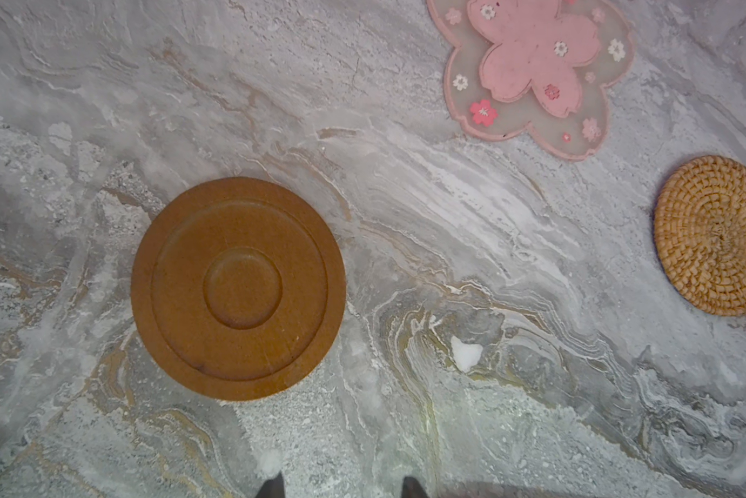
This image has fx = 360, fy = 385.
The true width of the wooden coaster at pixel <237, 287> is 0.109 m.
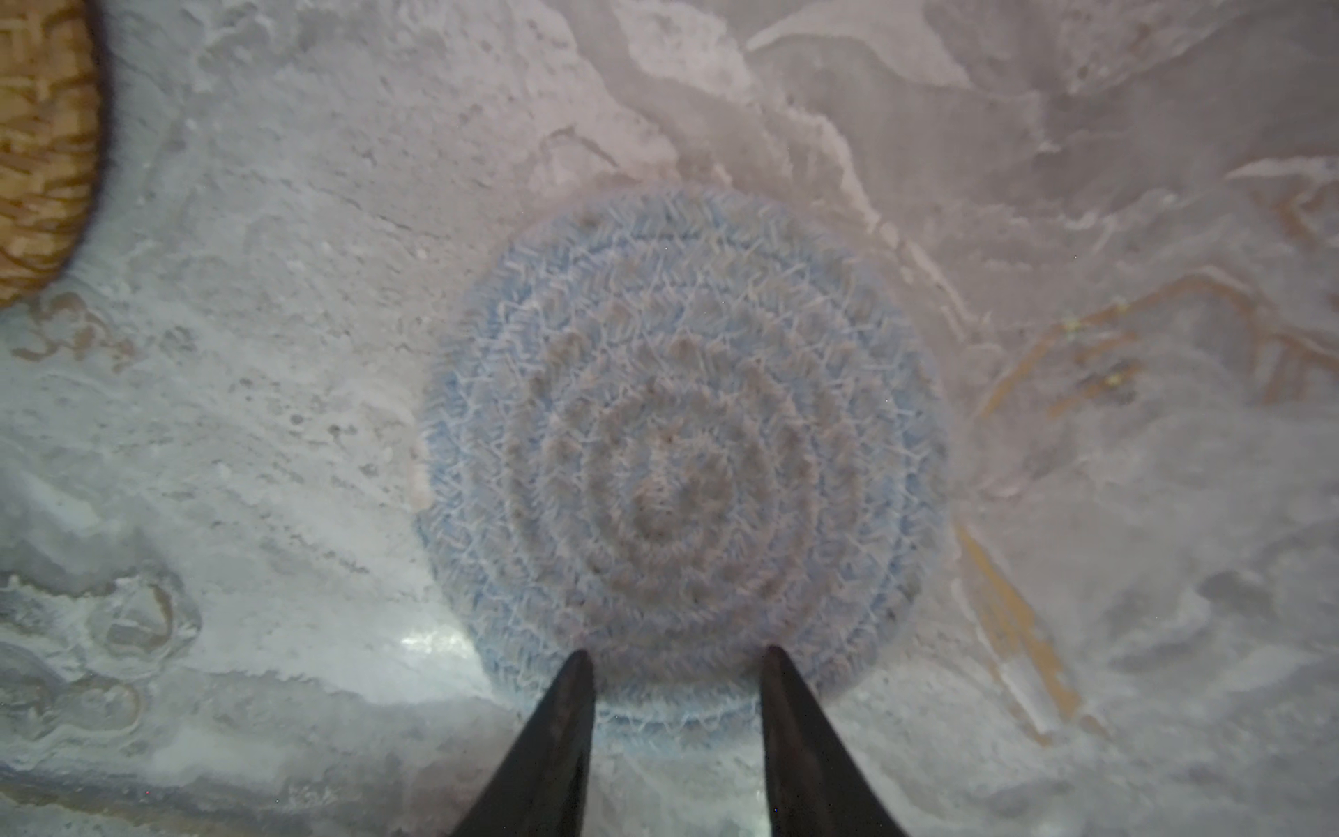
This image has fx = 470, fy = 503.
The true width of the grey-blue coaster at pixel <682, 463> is 0.105 m.
